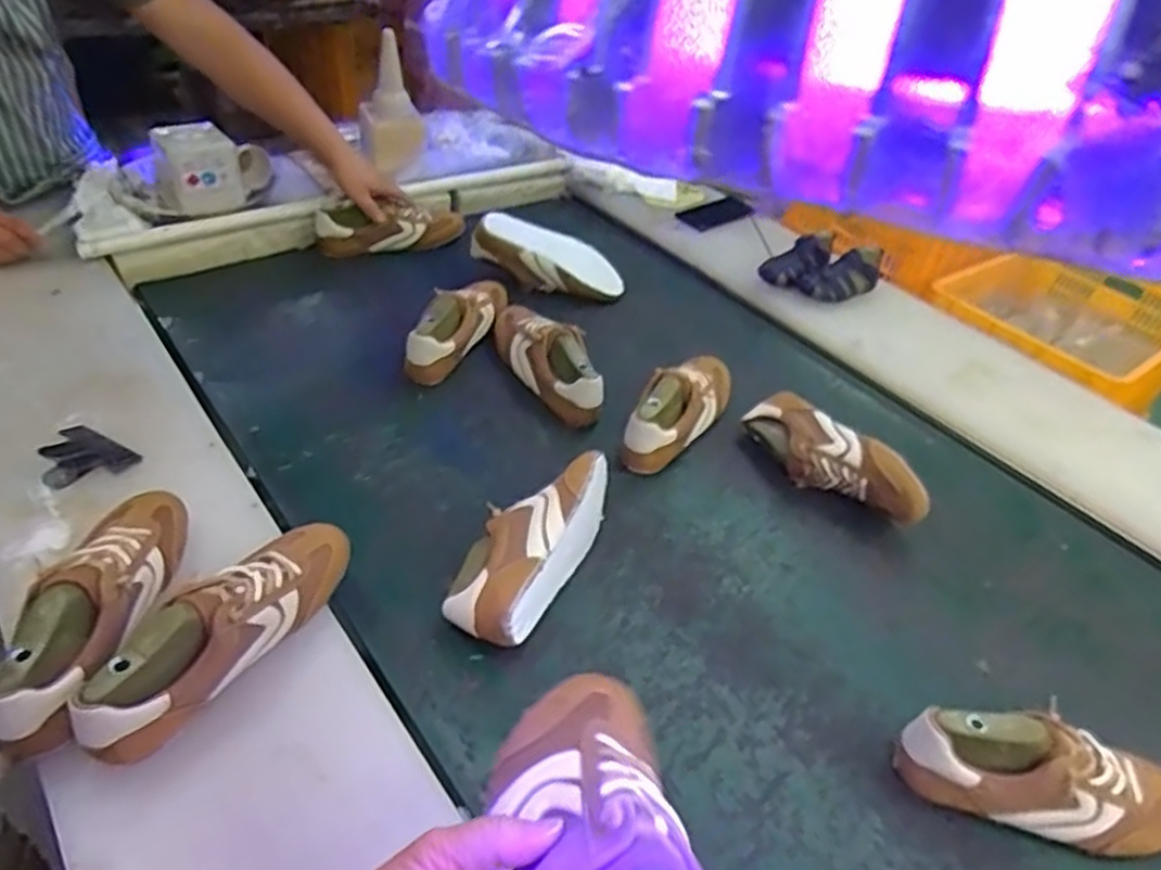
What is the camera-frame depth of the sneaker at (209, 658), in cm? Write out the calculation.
Opposite edges: (79, 743), (336, 526)
Real span across the view ≈ 28.7 cm
Apparent span = √((336 - 79)² + (743 - 526)²) = 336 px
Focal length ≈ 770 px
Depth = focal length · real span / apparent span = 770 · 28.7 / 336 = 65.8 cm
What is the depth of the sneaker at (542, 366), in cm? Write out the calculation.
Opposite edges: (496, 314), (598, 416)
Real span across the view ≈ 20.2 cm
Apparent span = √((598 - 496)² + (416 - 314)²) = 144 px
Depth = focal length · real span / apparent span = 770 · 20.2 / 144 = 108.0 cm
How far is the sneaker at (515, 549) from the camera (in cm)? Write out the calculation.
Opposite edges: (590, 450), (492, 644)
Real span across the view ≈ 23.2 cm
Apparent span = √((590 - 492)² + (644 - 450)²) = 217 px
Depth = focal length · real span / apparent span = 770 · 23.2 / 217 = 82.3 cm
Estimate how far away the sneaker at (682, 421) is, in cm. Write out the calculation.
Opposite edges: (623, 464), (724, 363)
Real span across the view ≈ 19.2 cm
Apparent span = √((724 - 623)² + (464 - 363)²) = 143 px
Depth = focal length · real span / apparent span = 770 · 19.2 / 143 = 103.4 cm
